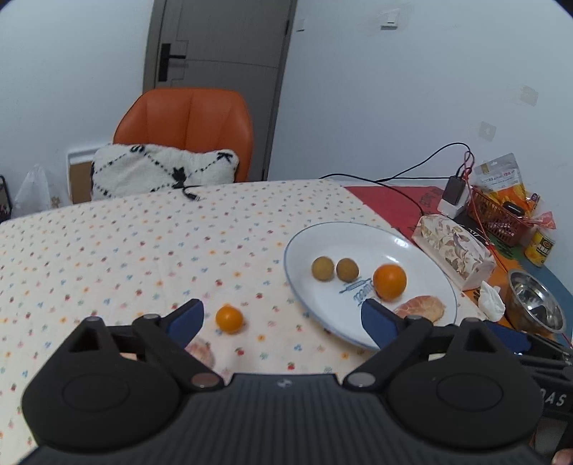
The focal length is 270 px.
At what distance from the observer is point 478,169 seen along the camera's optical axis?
24.60 inches

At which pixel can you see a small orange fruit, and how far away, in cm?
(229, 318), 22.6 cm

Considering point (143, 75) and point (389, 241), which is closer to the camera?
point (389, 241)

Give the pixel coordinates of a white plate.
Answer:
(423,258)

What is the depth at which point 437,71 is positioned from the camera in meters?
0.701

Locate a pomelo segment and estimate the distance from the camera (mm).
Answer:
[421, 308], 255 mm

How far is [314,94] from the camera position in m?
1.329

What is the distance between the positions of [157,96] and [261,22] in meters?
1.057

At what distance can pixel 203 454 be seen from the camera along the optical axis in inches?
1.40

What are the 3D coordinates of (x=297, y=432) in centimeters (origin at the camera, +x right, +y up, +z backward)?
(0.3, -3.9, -4.3)

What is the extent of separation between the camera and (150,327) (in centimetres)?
8.6

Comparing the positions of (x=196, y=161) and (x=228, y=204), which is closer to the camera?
(x=228, y=204)

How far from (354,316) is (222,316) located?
13.8 cm

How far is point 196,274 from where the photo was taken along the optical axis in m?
0.289

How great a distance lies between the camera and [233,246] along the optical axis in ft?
1.130

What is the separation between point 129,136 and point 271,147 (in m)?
1.244

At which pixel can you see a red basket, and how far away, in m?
(501, 218), 0.531 m

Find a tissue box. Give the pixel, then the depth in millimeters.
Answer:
(453, 247), 350 millimeters

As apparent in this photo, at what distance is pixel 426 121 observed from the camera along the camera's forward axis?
2.670 ft

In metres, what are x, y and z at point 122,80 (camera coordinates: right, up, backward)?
(-0.921, 0.907, -1.110)

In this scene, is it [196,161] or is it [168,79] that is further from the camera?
[168,79]

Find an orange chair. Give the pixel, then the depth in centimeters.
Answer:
(186, 125), 81.2 centimeters

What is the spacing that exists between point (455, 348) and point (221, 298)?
23.3 centimetres
